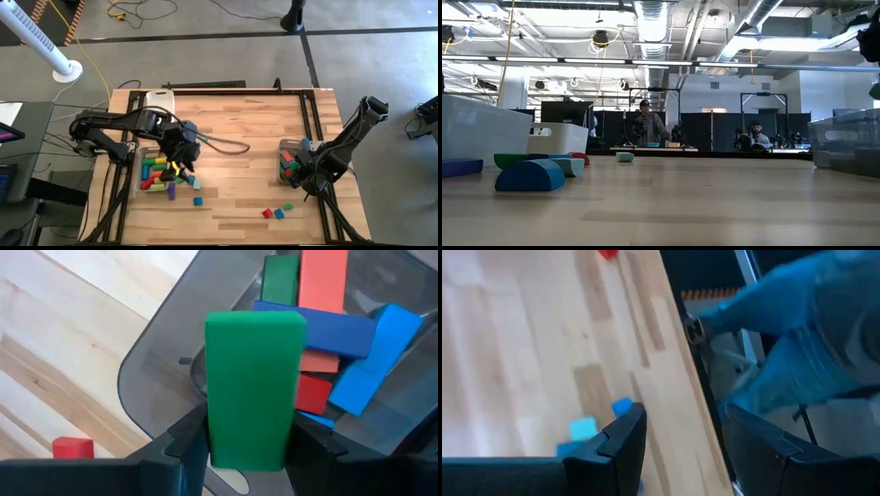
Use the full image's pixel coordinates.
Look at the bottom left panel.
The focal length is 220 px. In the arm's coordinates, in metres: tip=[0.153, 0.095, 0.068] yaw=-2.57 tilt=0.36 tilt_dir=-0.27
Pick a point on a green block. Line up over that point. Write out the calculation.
Green block: at (254, 386)
Spot straight below the gripper: (243, 412)
Offset right in the picture ~ 0.009 m
Offset up in the picture ~ 0.017 m
Picture right, in the arm's axes = (cos(yaw), sin(yaw)) = (cos(-2.57), sin(-2.57)) = (-0.841, -0.541)
Picture up, in the arm's axes = (-sin(yaw), cos(yaw)) = (0.541, -0.841)
Move = offset right * picture right + offset up * picture up = 0.009 * (-0.841, -0.541) + 0.017 * (0.541, -0.841) = (0.002, -0.019) m
Target = tip + move = (0.153, 0.095) + (0.002, -0.019) = (0.155, 0.076) m
Distance to move = sqrt(0.002**2 + (-0.019)**2) = 0.019 m
Lined up to begin with (within 0.02 m)? 0.019 < 0.02, so yes
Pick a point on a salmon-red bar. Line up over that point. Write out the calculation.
Salmon-red bar: at (323, 281)
Spot straight below the gripper: (243, 412)
Offset right in the picture ~ 0.044 m
Offset up in the picture ~ 0.078 m
Picture right, in the arm's axes = (cos(yaw), sin(yaw)) = (cos(-2.57), sin(-2.57)) = (-0.841, -0.541)
Picture up, in the arm's axes = (-sin(yaw), cos(yaw)) = (0.541, -0.841)
Move = offset right * picture right + offset up * picture up = 0.044 * (-0.841, -0.541) + 0.078 * (0.541, -0.841) = (0.005, -0.089) m
Target = tip + move = (0.153, 0.095) + (0.005, -0.089) = (0.158, 0.006) m
Distance to move = sqrt(0.005**2 + (-0.089)**2) = 0.089 m
Lined up to begin with (within 0.02 m)? 0.089 >= 0.02, so no
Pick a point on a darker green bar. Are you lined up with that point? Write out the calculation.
Darker green bar: at (280, 281)
Spot straight below the gripper: (243, 412)
Offset right in the picture ~ 0.017 m
Offset up in the picture ~ 0.080 m
Picture right, in the arm's axes = (cos(yaw), sin(yaw)) = (cos(-2.57), sin(-2.57)) = (-0.841, -0.541)
Picture up, in the arm's axes = (-sin(yaw), cos(yaw)) = (0.541, -0.841)
Move = offset right * picture right + offset up * picture up = 0.017 * (-0.841, -0.541) + 0.080 * (0.541, -0.841) = (0.029, -0.076) m
Target = tip + move = (0.153, 0.095) + (0.029, -0.076) = (0.182, 0.019) m
Distance to move = sqrt(0.029**2 + (-0.076)**2) = 0.081 m
Lined up (within 0.02 m)? 0.081 >= 0.02, so no
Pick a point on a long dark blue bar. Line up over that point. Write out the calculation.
Long dark blue bar: at (321, 331)
Spot straight below the gripper: (243, 412)
Offset right in the picture ~ 0.043 m
Offset up in the picture ~ 0.044 m
Picture right, in the arm's axes = (cos(yaw), sin(yaw)) = (cos(-2.57), sin(-2.57)) = (-0.841, -0.541)
Picture up, in the arm's axes = (-sin(yaw), cos(yaw)) = (0.541, -0.841)
Move = offset right * picture right + offset up * picture up = 0.043 * (-0.841, -0.541) + 0.044 * (0.541, -0.841) = (-0.012, -0.060) m
Target = tip + move = (0.153, 0.095) + (-0.012, -0.060) = (0.141, 0.035) m
Distance to move = sqrt((-0.012)**2 + (-0.060)**2) = 0.061 m
Lined up to begin with (within 0.02 m)? 0.061 >= 0.02, so no
